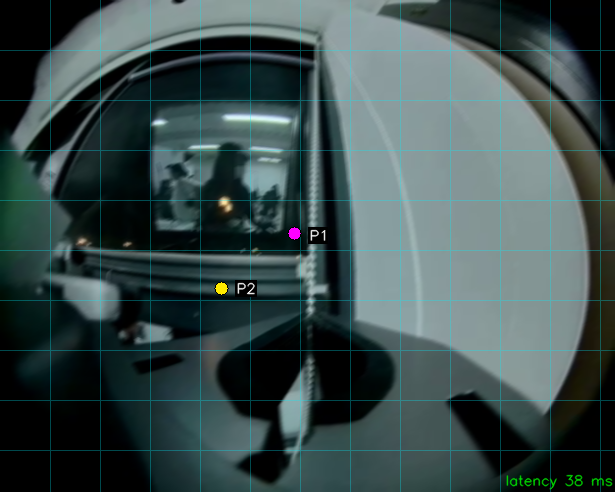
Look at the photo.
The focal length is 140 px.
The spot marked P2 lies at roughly 199 millimetres from the camera.
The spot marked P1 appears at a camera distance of 243 millimetres.
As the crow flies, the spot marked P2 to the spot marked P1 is 147 millimetres.
